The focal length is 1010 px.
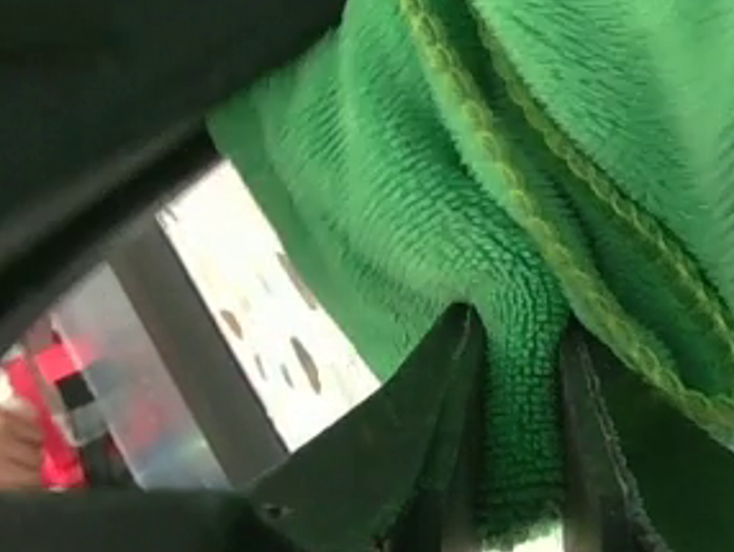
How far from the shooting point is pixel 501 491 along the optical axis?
0.13 meters

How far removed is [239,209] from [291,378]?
0.06 m

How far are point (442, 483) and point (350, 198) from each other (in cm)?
6.5

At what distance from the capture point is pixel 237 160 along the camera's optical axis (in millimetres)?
158

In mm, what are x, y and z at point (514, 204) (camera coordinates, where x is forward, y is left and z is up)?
(120, -18, 9)

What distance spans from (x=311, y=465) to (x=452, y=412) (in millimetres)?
18

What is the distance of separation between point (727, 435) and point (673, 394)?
0.41 inches

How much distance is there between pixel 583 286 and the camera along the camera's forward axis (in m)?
0.12

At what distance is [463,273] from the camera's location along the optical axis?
13.0 cm

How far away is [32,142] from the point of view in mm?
132

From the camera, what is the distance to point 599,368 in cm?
11.1

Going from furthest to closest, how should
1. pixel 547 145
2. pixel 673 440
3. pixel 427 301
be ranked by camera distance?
pixel 427 301, pixel 547 145, pixel 673 440

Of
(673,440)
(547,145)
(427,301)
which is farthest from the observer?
(427,301)

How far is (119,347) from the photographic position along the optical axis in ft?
2.00

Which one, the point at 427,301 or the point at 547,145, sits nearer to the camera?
the point at 547,145

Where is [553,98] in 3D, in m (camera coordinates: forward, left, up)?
(0.112, -0.021, 0.020)

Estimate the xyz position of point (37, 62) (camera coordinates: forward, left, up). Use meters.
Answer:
(0.132, 0.041, 0.027)

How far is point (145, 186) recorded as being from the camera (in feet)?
0.52

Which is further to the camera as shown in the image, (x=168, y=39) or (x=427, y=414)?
(x=168, y=39)

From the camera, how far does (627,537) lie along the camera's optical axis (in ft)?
0.22

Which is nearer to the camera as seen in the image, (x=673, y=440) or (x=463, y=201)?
(x=673, y=440)

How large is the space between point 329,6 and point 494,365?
0.172 feet

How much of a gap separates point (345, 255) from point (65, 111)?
0.04 meters
